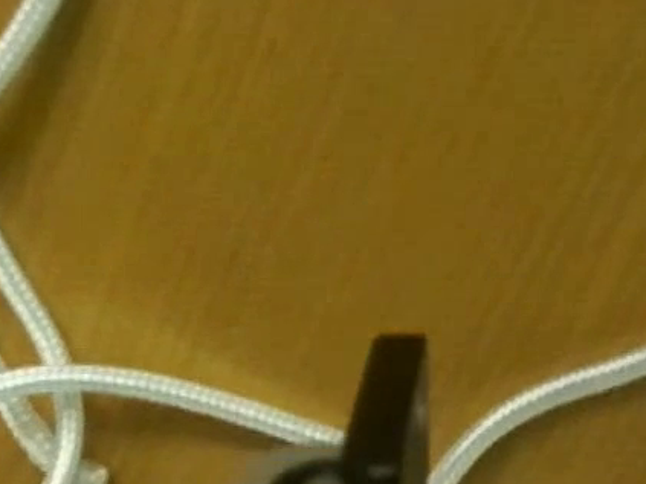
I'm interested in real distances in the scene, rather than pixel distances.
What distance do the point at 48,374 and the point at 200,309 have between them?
36 mm

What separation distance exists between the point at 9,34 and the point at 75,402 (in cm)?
8.4

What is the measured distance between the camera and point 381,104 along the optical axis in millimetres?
245

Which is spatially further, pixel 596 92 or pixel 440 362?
pixel 440 362

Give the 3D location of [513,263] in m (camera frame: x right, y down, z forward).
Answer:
(0.043, 0.005, 0.253)

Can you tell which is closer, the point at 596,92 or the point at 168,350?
the point at 596,92

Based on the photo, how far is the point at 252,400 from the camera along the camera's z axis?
0.273 m

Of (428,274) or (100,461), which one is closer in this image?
(428,274)

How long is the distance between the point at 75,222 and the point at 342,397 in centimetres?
7.3

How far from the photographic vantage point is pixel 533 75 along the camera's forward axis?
9.35 inches

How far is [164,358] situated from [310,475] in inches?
6.26

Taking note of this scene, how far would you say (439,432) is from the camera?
269mm

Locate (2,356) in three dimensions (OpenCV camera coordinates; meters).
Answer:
(-0.073, 0.026, 0.277)

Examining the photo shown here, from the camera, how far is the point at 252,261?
10.29 inches

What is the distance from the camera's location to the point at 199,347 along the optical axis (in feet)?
0.887

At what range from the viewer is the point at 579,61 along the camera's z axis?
9.26 inches

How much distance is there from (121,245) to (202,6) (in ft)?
0.190

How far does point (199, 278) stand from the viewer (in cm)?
26.5

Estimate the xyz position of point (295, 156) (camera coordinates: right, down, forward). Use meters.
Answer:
(-0.006, -0.019, 0.252)

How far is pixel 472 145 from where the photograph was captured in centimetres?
24.5

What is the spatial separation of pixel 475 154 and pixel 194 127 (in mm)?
61
